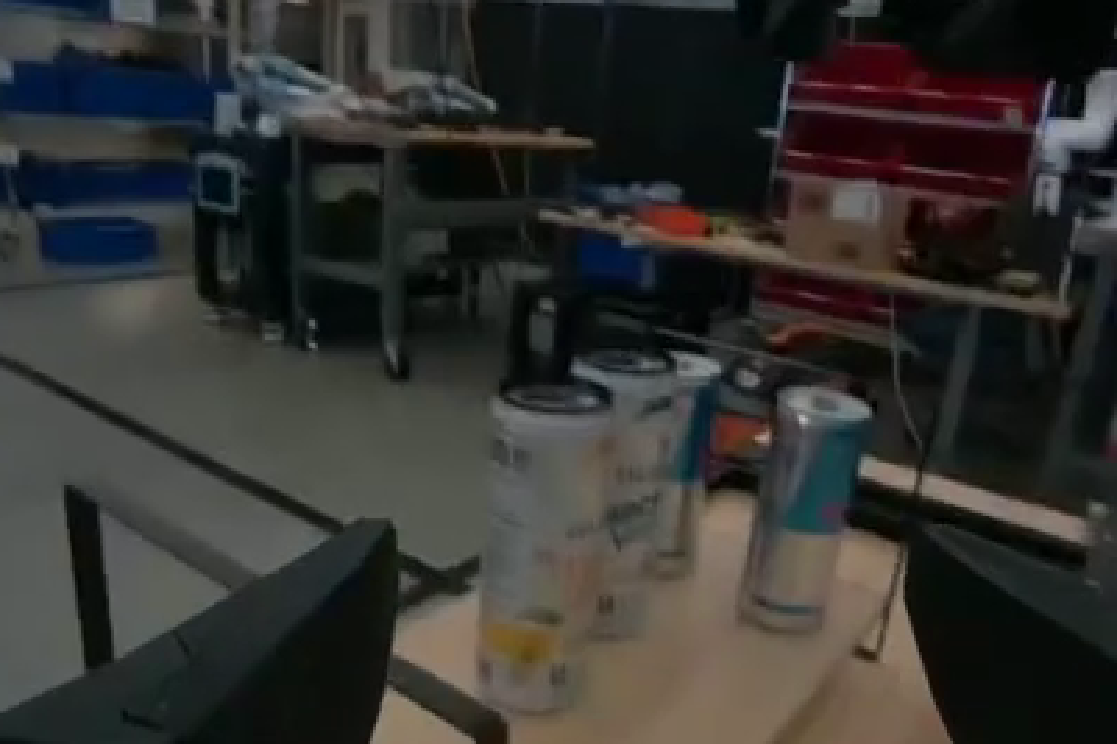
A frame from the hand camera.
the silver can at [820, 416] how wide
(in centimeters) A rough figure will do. 5 cm
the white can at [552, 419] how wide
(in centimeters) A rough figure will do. 5 cm
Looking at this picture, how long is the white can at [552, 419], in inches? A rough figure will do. 6 in
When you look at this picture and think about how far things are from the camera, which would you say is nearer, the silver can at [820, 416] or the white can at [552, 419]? the white can
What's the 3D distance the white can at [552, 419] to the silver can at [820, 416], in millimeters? 172 mm
